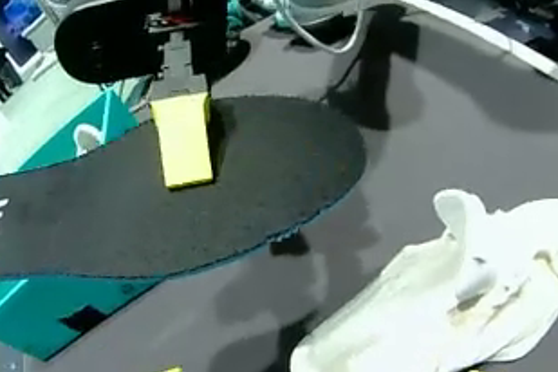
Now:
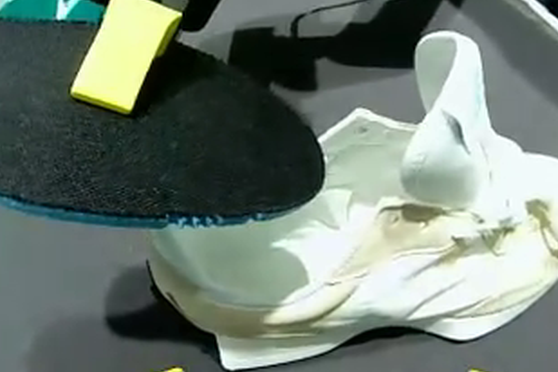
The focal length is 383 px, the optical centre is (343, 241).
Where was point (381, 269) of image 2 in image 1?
[455, 342]
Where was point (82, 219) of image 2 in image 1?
moved
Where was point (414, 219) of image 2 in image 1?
[466, 308]
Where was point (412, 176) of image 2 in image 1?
[461, 293]
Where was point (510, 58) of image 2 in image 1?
[478, 102]
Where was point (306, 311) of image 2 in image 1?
out of view
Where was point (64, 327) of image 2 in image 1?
out of view
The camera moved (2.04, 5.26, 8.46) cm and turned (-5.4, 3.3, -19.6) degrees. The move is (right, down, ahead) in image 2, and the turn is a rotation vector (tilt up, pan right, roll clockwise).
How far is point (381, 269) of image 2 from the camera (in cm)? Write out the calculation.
Same point in image 1: (455, 342)
Lens distortion: too large to triangulate
Depth ≈ 17.2 cm
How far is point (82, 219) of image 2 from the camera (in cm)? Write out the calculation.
Same point in image 1: it moved, so can't triangulate
Depth ≈ 7.6 cm
